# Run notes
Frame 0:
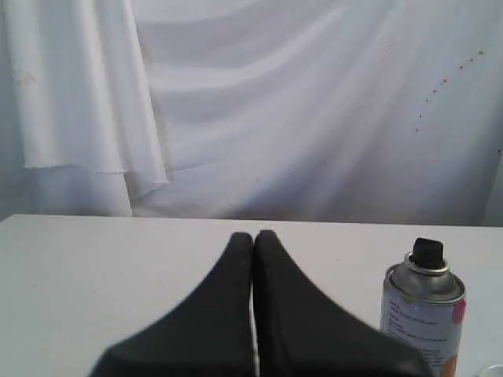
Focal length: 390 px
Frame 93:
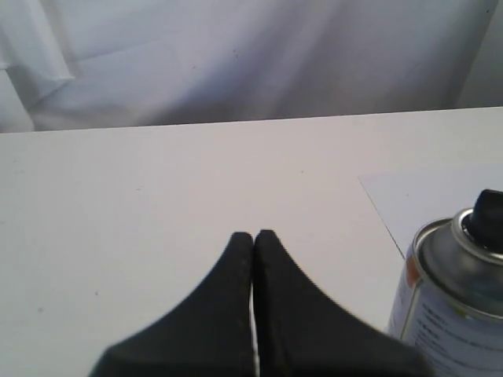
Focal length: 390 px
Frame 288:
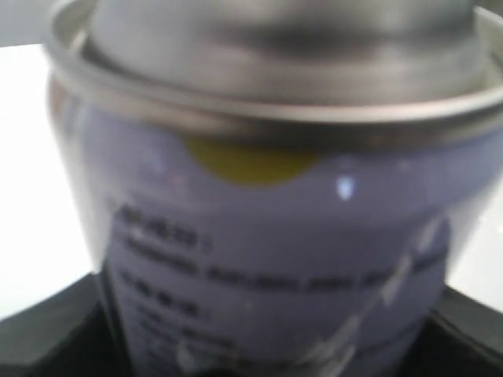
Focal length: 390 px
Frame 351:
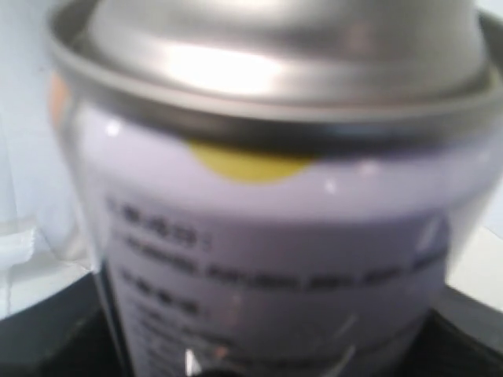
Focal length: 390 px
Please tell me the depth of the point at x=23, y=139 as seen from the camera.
Roughly 527 millimeters

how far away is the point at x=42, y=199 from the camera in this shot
Roughly 596 millimeters

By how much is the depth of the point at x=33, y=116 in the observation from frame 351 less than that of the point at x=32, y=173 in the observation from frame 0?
351 millimeters

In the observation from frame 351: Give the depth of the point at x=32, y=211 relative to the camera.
Roughly 598 millimeters

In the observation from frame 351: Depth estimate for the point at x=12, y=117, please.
Roughly 502 millimeters

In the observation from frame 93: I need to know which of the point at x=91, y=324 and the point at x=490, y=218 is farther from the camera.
The point at x=91, y=324

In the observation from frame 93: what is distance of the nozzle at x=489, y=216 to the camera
Roughly 148 millimeters

